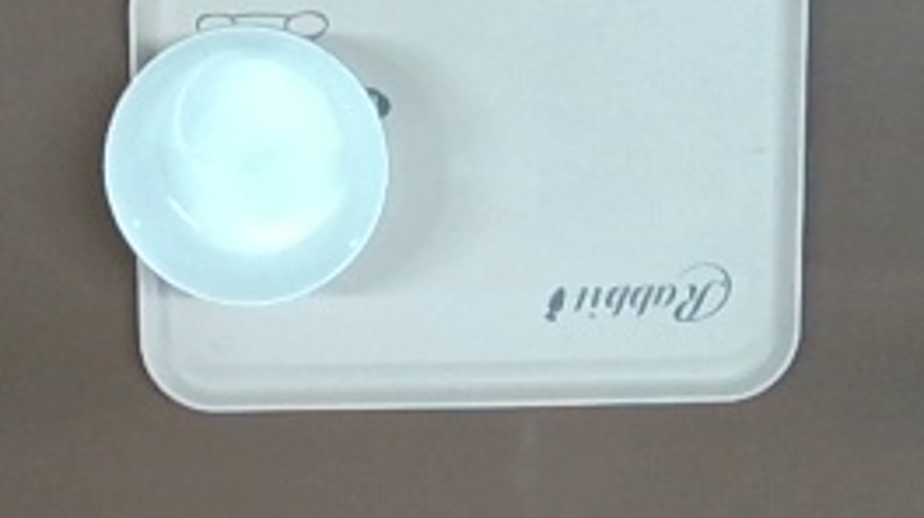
The width across the white bowl works out to 119 mm.
The white bowl has a depth from the camera of 609 mm.
The cream tray sits 626 mm from the camera.
